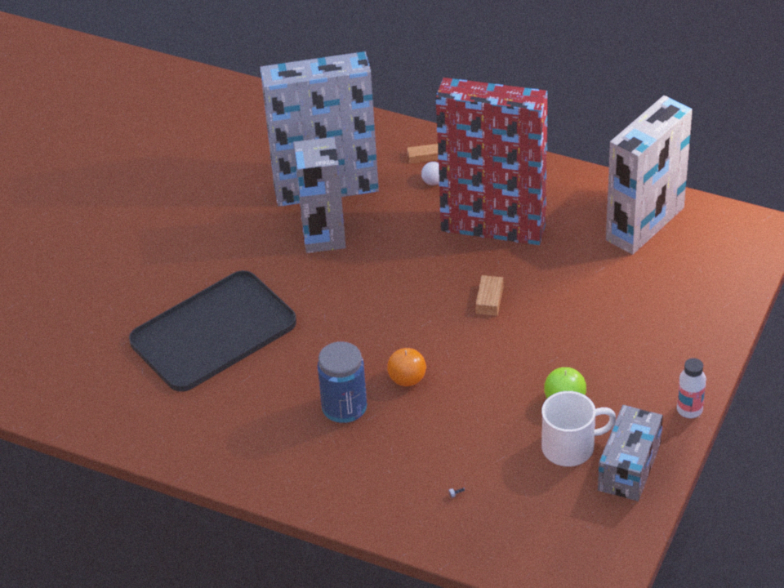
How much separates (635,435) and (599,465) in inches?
3.16

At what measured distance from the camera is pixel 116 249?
361.2 cm

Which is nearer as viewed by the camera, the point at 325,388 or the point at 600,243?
the point at 325,388

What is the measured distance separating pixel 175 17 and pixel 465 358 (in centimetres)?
235.9

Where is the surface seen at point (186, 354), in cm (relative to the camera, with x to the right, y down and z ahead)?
(-35.0, 10.4, 341.7)

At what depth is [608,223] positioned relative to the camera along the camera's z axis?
3.54m

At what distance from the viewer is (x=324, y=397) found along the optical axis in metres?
3.27

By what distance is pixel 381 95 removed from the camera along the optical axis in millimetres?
5193

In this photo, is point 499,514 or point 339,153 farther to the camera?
point 339,153

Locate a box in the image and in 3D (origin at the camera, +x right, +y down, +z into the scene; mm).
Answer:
[648, 174], at (439, -205, 3439)

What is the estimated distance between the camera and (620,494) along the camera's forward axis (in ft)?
10.37

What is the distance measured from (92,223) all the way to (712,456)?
1.47 m

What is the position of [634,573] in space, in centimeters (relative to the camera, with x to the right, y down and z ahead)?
(37.1, 42.7, 305.9)

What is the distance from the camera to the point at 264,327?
11.331 feet

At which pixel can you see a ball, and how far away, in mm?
[430, 173], 3663 mm

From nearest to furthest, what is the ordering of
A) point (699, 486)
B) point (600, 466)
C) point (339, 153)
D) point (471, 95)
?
point (600, 466) < point (471, 95) < point (339, 153) < point (699, 486)

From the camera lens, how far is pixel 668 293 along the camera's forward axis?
11.392 feet

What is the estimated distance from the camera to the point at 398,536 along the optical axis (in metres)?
3.13

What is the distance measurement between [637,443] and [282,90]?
89.0 cm
